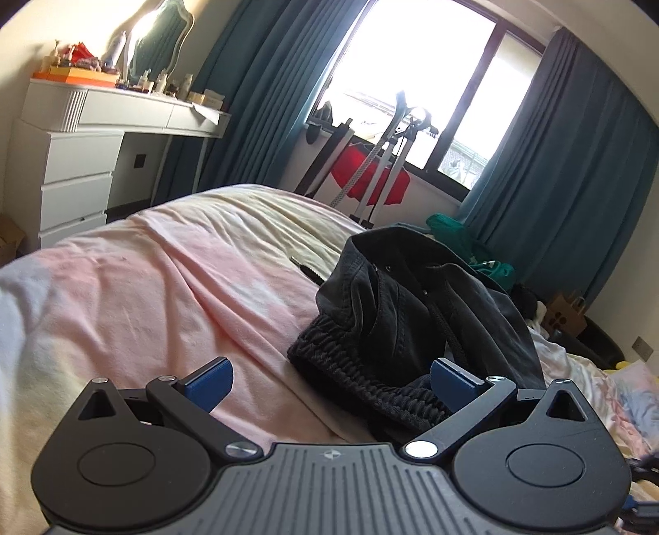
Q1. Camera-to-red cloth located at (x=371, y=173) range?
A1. 4.6 feet

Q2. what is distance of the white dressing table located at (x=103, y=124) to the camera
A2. 2.5 feet

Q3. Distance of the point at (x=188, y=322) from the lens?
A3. 0.7 feet

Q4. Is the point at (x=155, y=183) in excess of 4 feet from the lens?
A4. yes

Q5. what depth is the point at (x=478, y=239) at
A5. 5.9 feet

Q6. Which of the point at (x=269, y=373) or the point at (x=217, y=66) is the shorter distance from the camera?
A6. the point at (x=269, y=373)

